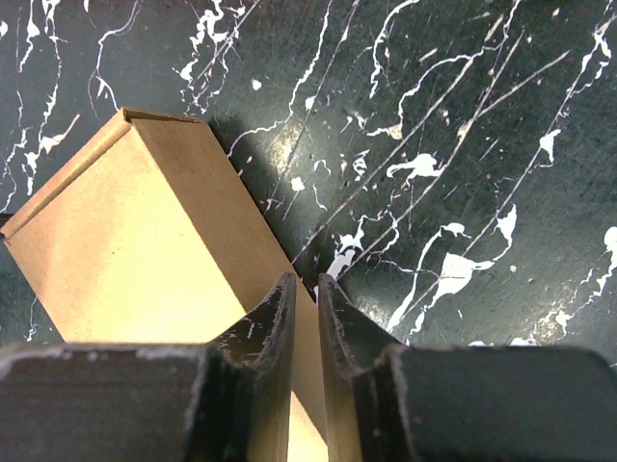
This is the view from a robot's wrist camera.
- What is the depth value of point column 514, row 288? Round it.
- 16 centimeters.
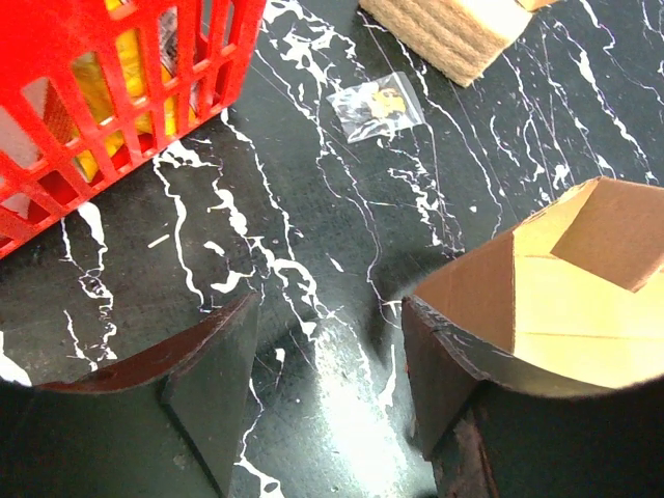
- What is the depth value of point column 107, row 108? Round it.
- 15 centimeters.
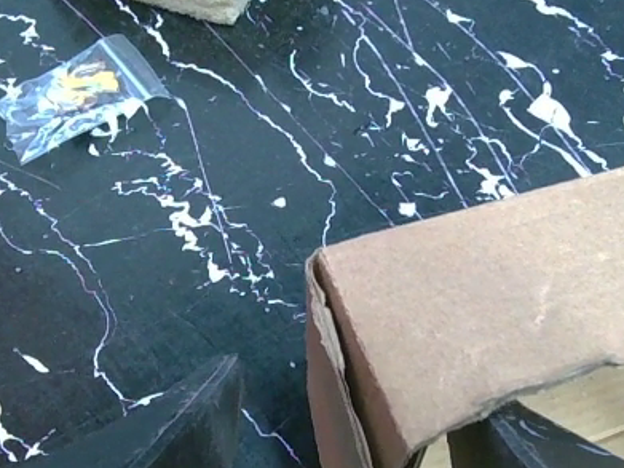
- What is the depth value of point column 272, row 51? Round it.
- 27 centimeters.
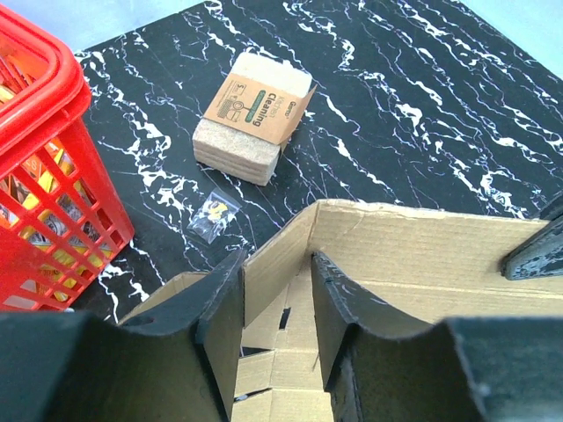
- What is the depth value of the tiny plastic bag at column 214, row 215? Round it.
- 40 centimeters.
